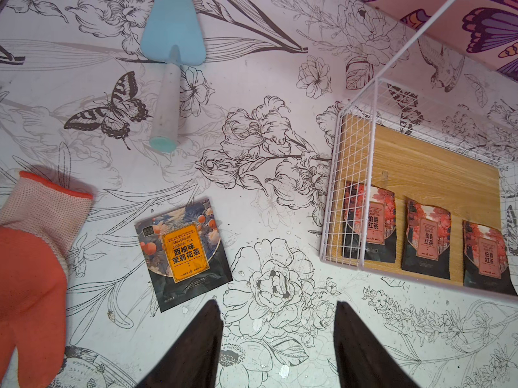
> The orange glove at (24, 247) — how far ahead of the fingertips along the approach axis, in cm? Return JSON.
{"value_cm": 9.2}
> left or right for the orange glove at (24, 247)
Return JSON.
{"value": "left"}
